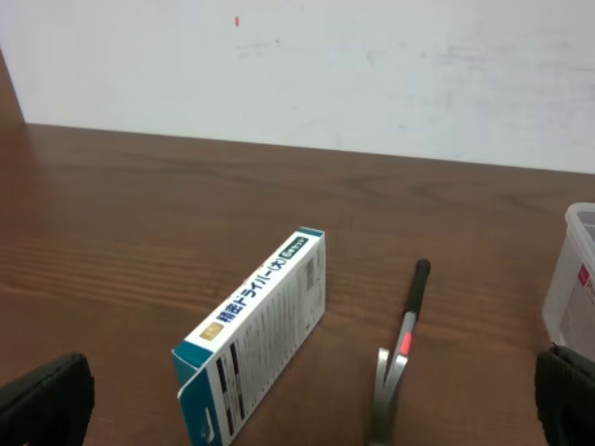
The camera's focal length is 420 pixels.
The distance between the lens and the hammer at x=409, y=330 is 0.31 metres.
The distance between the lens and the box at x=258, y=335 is 0.25 metres.
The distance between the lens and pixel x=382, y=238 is 0.43 metres.
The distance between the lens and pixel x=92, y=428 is 0.09 metres.
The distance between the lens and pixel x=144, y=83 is 0.62 metres.
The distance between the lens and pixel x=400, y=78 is 0.54 metres.
